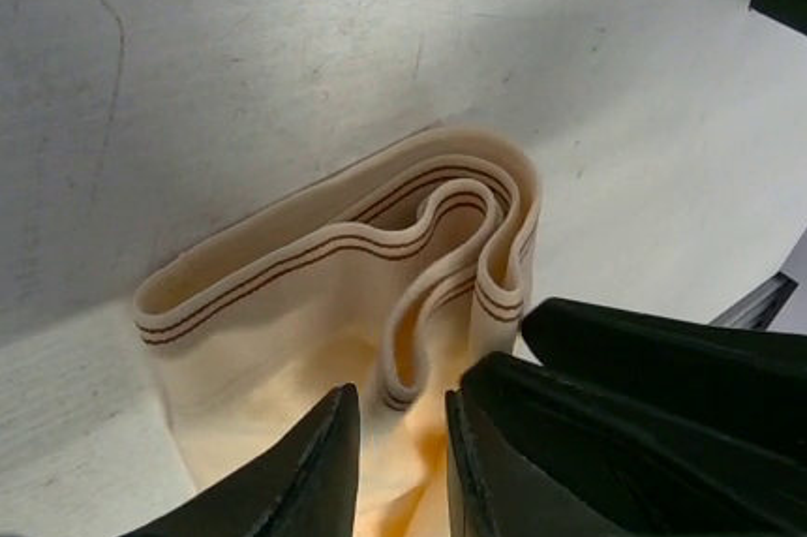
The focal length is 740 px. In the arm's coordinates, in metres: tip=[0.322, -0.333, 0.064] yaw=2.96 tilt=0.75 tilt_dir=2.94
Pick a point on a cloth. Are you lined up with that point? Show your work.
Cloth: at (381, 278)
Spot straight below the gripper: (391, 386)
Offset right in the picture: about 0.014 m
Offset up in the picture: about 0.005 m
Picture right, in the arm's axes = (cos(yaw), sin(yaw)) = (cos(2.96), sin(2.96)) = (-0.984, 0.181)
Picture up, in the arm's axes = (-sin(yaw), cos(yaw)) = (-0.181, -0.984)
Move = offset right * picture right + offset up * picture up = 0.014 * (-0.984, 0.181) + 0.005 * (-0.181, -0.984) = (-0.015, -0.002) m
New position = tip + move = (0.322, -0.333) + (-0.015, -0.002) = (0.307, -0.335) m
Distance to move = sqrt((-0.015)^2 + (-0.002)^2) = 0.015 m
Lined up (within 0.02 m)? 0.015 < 0.02, so yes
